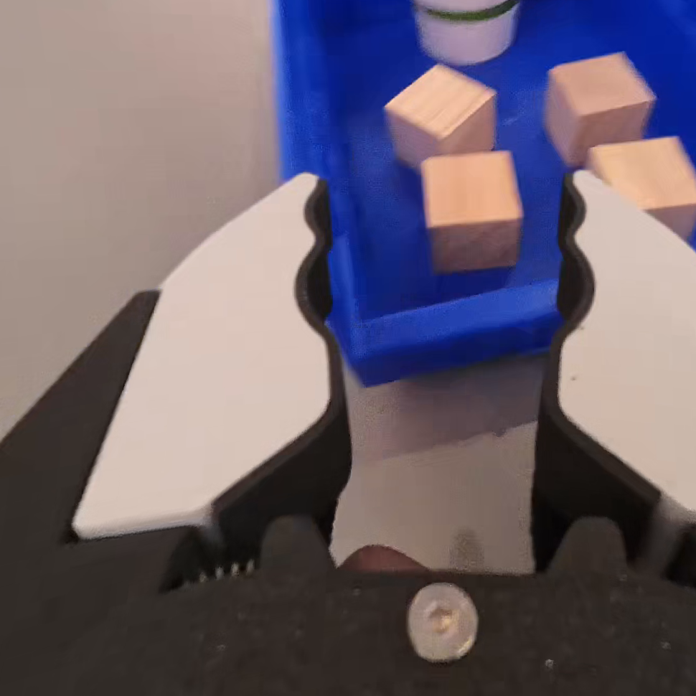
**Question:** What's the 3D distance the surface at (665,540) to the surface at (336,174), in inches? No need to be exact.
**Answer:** 9

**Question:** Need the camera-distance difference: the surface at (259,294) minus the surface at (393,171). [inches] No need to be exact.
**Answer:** -8

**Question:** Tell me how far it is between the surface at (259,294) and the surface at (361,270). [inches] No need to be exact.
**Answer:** 7

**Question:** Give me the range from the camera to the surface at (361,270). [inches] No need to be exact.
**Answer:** 11

